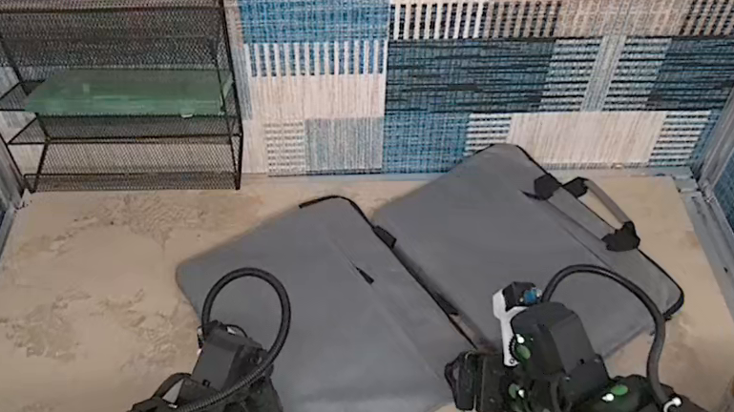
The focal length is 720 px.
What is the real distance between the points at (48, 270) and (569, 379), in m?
0.80
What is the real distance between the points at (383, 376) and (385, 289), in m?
0.14
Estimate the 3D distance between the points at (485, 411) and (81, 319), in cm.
61.0
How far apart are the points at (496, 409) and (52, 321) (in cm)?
65.1
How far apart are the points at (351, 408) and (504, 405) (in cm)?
20.6
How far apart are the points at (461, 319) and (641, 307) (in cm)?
28.8
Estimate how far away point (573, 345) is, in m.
0.69
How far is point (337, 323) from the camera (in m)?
1.00
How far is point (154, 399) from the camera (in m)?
0.72
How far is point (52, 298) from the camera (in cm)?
109.1
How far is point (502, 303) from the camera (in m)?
0.83
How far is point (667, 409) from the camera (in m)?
0.60
